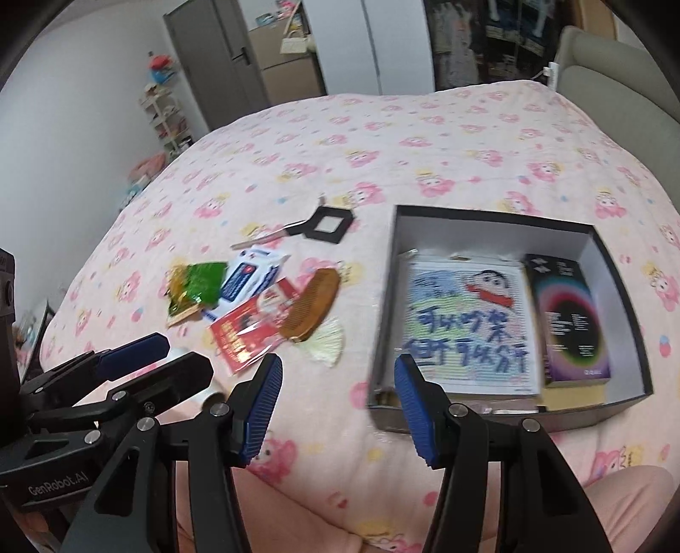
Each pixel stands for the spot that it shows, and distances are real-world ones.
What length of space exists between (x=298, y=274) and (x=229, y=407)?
327mm

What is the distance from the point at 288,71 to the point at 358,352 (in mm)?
2114

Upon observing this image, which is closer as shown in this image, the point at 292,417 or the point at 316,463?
the point at 316,463

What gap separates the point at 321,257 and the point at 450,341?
9.25 inches

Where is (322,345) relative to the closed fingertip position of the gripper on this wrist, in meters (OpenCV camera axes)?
(-0.019, 0.031, 0.187)

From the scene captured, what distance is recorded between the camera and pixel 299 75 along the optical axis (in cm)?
147.0

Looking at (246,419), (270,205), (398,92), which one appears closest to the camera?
(246,419)

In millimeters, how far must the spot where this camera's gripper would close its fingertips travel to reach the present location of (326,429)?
179

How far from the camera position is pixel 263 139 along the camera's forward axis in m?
0.802

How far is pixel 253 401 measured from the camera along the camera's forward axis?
0.084 meters

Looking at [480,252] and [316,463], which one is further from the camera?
[480,252]

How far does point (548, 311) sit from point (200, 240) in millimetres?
621

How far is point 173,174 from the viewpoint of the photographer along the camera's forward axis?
0.848m

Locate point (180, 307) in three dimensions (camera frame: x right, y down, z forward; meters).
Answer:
(-0.266, 0.029, 0.387)

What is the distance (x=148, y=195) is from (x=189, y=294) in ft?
2.522

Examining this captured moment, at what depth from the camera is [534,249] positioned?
0.285 meters

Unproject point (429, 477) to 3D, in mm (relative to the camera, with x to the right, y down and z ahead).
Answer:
(97, 196, 211)

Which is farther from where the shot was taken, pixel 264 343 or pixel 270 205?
pixel 270 205

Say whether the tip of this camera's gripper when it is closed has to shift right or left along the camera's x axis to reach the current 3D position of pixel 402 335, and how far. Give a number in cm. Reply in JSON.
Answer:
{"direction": "right", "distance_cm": 6.9}

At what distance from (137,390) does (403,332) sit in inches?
9.86

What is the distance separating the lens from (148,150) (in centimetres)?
166.6

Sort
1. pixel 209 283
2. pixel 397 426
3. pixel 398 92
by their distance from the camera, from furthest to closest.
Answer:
pixel 398 92 → pixel 209 283 → pixel 397 426

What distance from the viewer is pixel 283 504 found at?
8.79 inches

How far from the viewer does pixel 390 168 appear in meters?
0.525

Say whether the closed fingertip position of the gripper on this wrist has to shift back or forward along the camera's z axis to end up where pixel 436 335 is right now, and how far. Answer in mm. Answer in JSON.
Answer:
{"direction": "forward", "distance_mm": 134}

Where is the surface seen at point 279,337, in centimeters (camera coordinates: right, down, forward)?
(-7.6, 6.2, 33.4)

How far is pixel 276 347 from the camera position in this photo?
1.081ft
